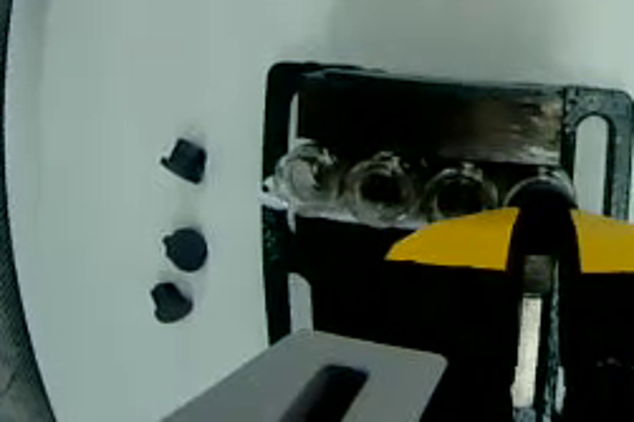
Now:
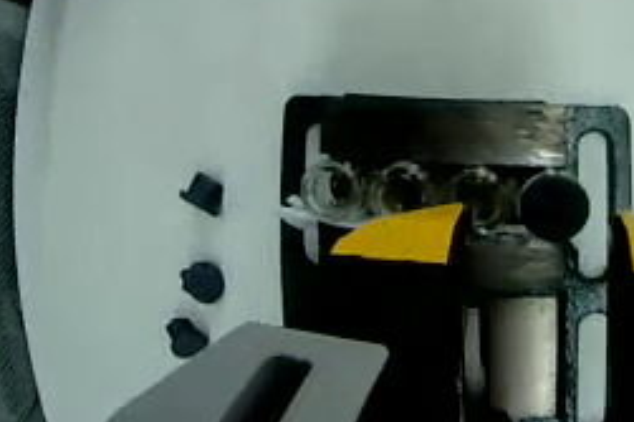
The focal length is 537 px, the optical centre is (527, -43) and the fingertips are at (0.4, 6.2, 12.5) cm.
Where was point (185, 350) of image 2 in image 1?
[168, 315]
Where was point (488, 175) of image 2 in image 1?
[474, 174]
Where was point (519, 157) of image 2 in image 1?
[510, 154]
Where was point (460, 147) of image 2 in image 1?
[449, 141]
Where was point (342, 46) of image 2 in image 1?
[331, 12]
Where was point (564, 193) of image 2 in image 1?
[551, 197]
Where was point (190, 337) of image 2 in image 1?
[174, 302]
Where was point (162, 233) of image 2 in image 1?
[145, 199]
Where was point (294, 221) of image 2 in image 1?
[271, 206]
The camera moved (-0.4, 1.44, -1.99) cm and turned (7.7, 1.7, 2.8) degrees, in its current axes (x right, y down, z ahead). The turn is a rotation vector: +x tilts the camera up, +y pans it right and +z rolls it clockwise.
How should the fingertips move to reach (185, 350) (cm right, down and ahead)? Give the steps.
Match in image 1: (168, 315)
Lens distortion: too large to triangulate
Depth ≈ 14.5 cm
Right of the camera ≈ -14.5 cm
Down from the camera ≈ 16.6 cm
Offset = (right, down, depth) - fingertips = (-14.5, 16.6, 14.5) - (0.4, 6.2, 12.5) = (-14.9, 10.4, 2.0) cm
Between the fingers? no
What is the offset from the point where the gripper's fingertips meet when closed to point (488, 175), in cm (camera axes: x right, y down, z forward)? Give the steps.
Match in image 1: (474, 174)
Lens distortion: large, but it has little effect on this depth
With the camera's turn undone = (474, 174) rotated by (-7.7, -1.7, -2.8) degrees = (467, 267)
Disparity in y = 267 - 175 = 92 px
Pixels from centre = 267 - (-43) = 310 px
Depth = (focal length × move down - pixels from centre × move ahead) / disparity = (537 × 1.44 - 310 × (-1.99)) / 92 = (773.28 - (-616.9)) / 92 = 1390.18 / 92 = 15.1 cm
Right of the camera ≈ -1.2 cm
Down from the camera ≈ 6.5 cm
Offset = (right, down, depth) - fingertips = (-1.2, 6.5, 15.1) - (0.4, 6.2, 12.5) = (-1.6, 0.3, 2.6) cm
Between the fingers? no
